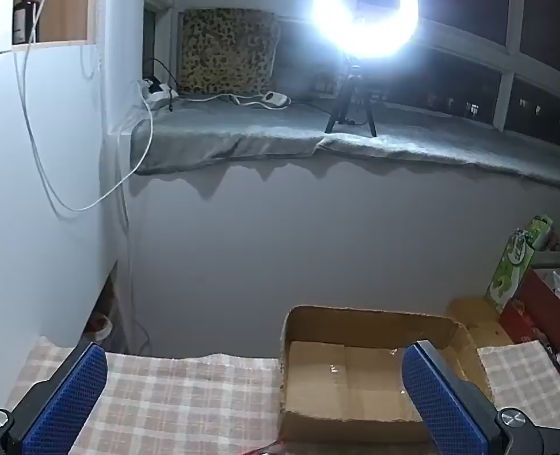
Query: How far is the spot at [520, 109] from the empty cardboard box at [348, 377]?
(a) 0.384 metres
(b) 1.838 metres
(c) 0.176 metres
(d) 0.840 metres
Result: b
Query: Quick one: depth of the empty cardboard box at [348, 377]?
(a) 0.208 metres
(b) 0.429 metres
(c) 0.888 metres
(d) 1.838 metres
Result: b
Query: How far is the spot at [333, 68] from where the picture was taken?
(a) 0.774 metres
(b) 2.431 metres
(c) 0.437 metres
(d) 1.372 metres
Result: d
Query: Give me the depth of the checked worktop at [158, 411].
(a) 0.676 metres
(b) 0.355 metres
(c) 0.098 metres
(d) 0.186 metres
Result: b
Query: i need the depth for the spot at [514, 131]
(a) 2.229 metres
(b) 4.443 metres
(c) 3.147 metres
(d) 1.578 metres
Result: d
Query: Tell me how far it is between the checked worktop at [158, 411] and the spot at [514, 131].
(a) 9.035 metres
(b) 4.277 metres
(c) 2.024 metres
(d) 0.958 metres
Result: c
